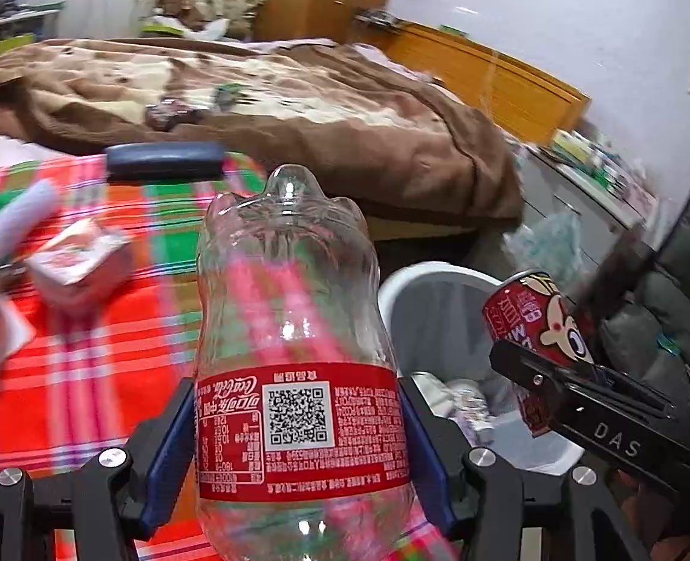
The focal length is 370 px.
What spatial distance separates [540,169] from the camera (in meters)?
0.942

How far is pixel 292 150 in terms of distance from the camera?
0.665 meters

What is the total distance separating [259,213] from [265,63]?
1538 millimetres

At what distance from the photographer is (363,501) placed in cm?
7.9

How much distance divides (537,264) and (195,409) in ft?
3.418

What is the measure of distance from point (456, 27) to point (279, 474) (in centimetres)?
201.9

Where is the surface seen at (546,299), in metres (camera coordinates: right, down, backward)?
(0.112, 0.010, -0.184)

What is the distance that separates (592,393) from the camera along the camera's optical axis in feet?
0.392

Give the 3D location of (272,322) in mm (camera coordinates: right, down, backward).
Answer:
(-19, 11, -97)

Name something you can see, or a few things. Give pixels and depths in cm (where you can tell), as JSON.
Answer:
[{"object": "empty clear cola bottle", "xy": [298, 347]}, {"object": "small pink carton", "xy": [77, 265], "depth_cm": 19.9}, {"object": "red-green plaid cloth", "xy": [74, 395], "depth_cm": 16.9}, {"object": "dark case", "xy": [165, 161], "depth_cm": 35.8}]

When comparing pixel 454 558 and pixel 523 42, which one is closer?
pixel 454 558

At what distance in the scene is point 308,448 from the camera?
8.1 centimetres

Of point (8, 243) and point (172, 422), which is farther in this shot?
point (8, 243)

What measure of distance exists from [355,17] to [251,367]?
7.594ft

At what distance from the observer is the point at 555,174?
907 mm

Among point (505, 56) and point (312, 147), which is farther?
point (505, 56)

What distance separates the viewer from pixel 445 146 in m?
0.950

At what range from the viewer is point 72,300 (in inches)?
7.52
